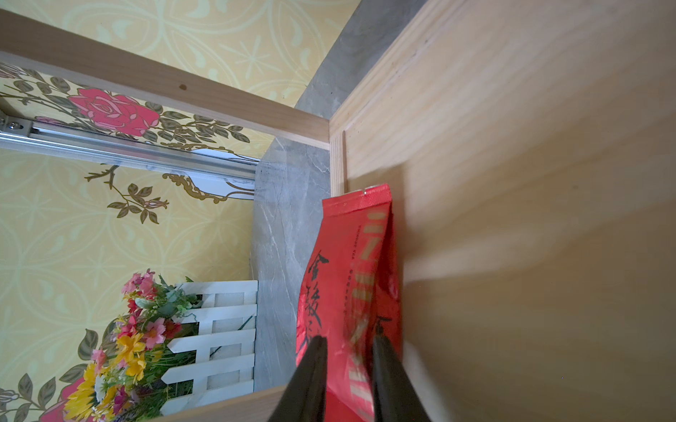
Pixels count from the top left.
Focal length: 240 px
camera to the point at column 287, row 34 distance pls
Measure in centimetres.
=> 27.7 centimetres
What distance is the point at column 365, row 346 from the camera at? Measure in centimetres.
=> 9.6 centimetres
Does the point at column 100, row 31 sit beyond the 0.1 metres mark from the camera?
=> Yes
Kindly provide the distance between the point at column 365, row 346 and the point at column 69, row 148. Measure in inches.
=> 24.7 inches
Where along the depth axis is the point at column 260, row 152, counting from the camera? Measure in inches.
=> 21.4 inches
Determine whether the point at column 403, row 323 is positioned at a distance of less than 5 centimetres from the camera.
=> No
